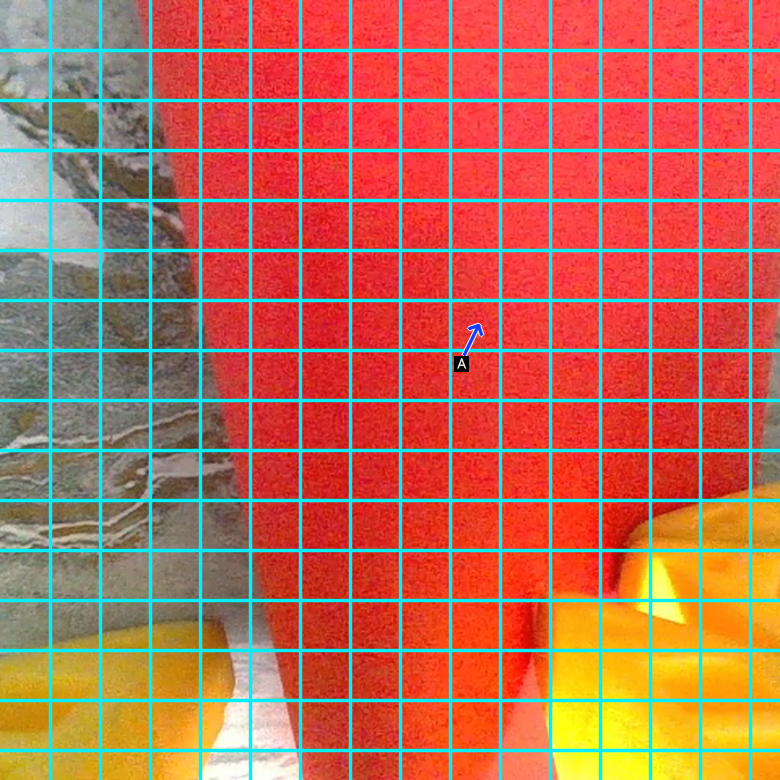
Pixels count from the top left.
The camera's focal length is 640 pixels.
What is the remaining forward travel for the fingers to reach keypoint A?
0.7 centimetres
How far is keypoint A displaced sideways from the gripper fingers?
right: 1.4 centimetres
